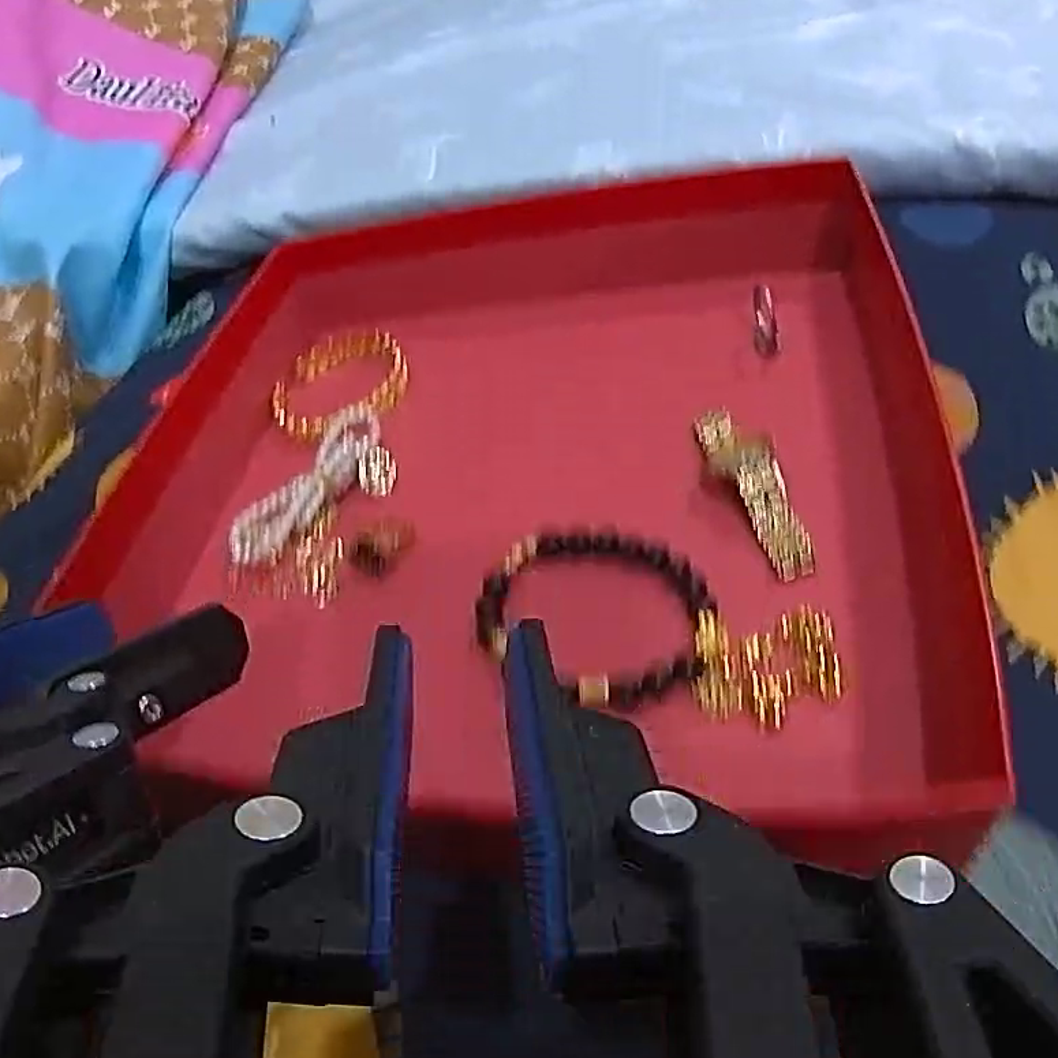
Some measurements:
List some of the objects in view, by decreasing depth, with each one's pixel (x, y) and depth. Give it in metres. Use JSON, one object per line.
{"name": "gold bracelet", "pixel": [336, 350], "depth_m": 0.358}
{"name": "red box", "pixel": [564, 351], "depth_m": 0.316}
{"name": "white pearl necklace", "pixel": [350, 451], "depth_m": 0.292}
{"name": "black bead bracelet", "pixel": [691, 587], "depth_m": 0.217}
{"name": "gold chain", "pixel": [761, 676], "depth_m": 0.193}

